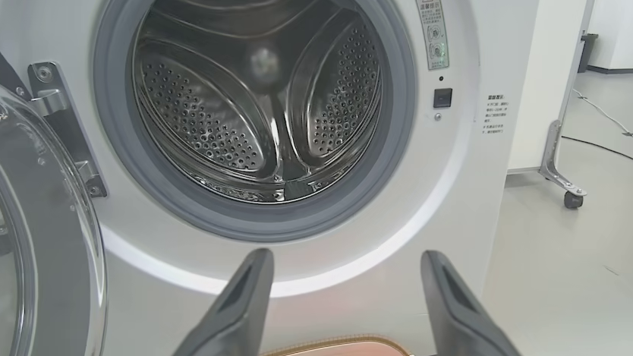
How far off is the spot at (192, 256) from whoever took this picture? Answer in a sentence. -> The spot at (192, 256) has a depth from the camera of 45.5 cm.
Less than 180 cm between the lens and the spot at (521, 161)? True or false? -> True.
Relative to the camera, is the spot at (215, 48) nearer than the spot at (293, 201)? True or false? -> False.
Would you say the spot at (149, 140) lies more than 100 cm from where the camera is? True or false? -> False.
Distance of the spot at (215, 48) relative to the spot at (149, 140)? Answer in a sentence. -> Between the spot at (149, 140) and the spot at (215, 48), the distance is 30.8 cm.
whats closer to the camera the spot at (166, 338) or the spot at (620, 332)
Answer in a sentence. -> Of the spot at (166, 338) and the spot at (620, 332), the shallower in depth is the spot at (166, 338).
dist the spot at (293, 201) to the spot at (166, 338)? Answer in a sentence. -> The direct distance between the spot at (293, 201) and the spot at (166, 338) works out to 23.4 cm.
